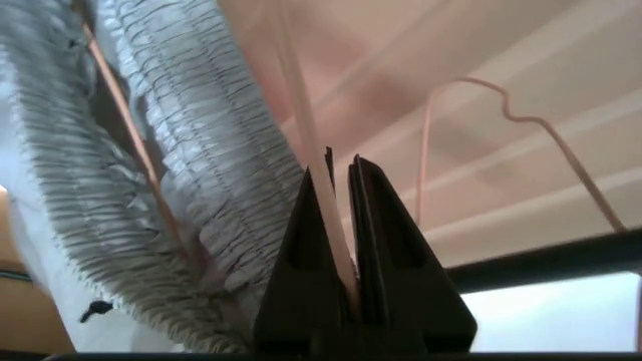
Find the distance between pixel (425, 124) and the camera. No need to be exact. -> It's 62 cm away.
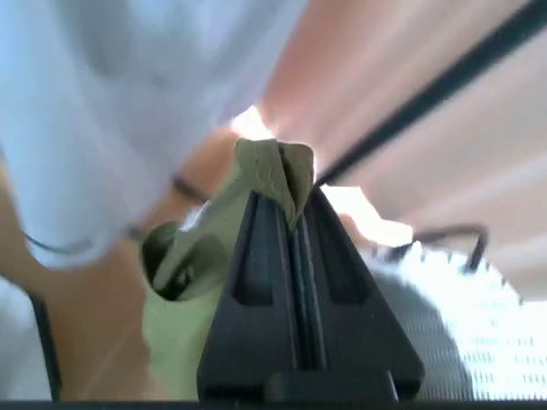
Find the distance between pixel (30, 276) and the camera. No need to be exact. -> It's 65 cm away.
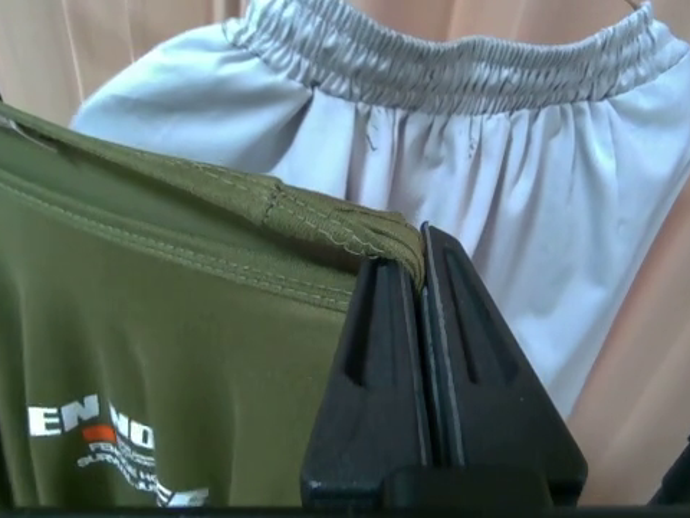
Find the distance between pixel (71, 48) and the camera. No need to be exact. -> It's 71 cm away.
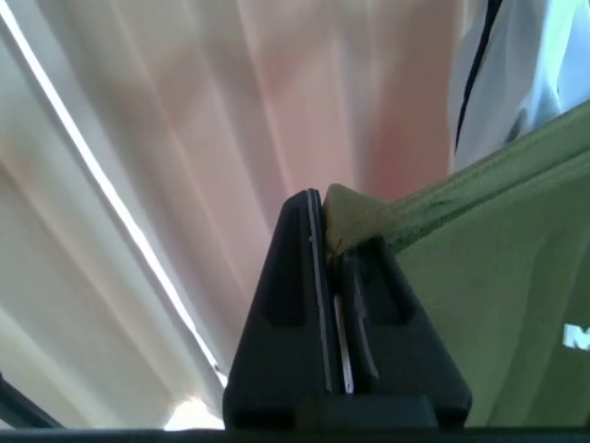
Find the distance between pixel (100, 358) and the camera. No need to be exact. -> It's 74 cm away.
